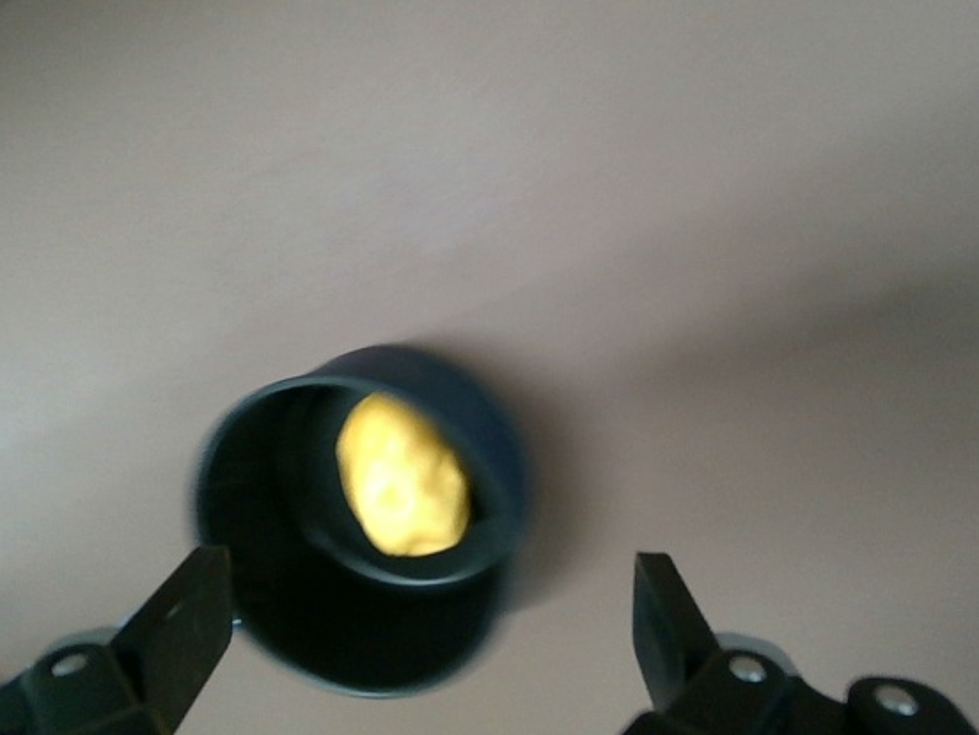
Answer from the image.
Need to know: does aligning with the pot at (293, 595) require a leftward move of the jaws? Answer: yes
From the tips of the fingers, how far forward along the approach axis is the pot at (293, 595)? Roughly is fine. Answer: The pot at (293, 595) is 0.20 metres ahead.
